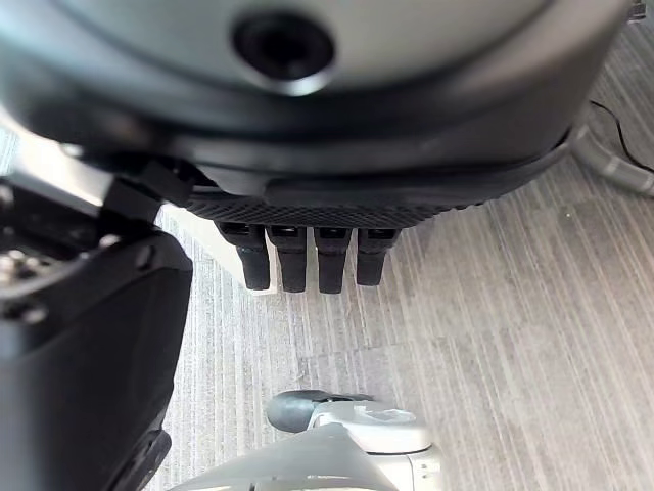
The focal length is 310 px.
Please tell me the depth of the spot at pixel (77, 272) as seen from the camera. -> 6.1 centimetres
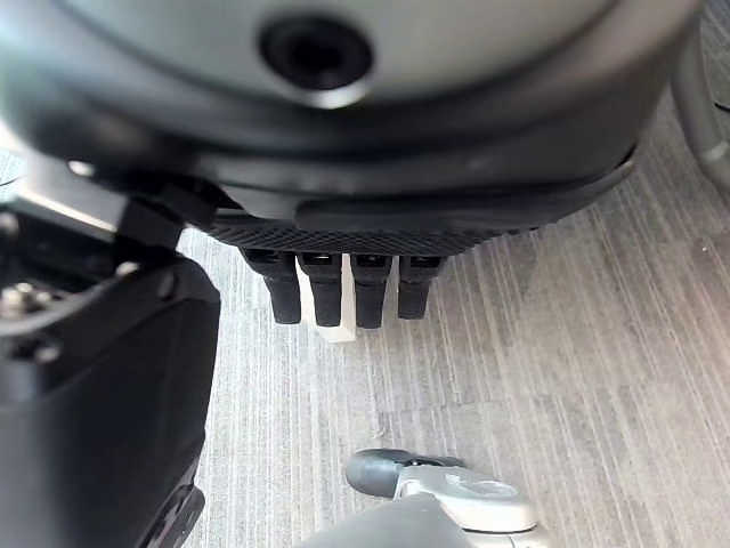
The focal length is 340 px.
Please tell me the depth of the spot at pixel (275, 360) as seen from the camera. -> 63.7 centimetres
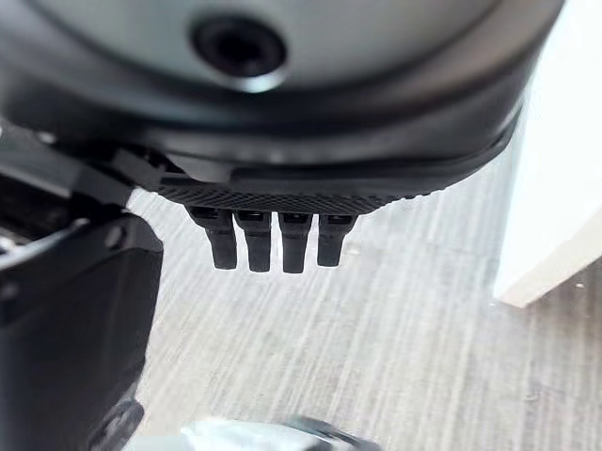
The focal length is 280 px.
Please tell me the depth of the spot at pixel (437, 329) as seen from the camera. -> 58.7 centimetres
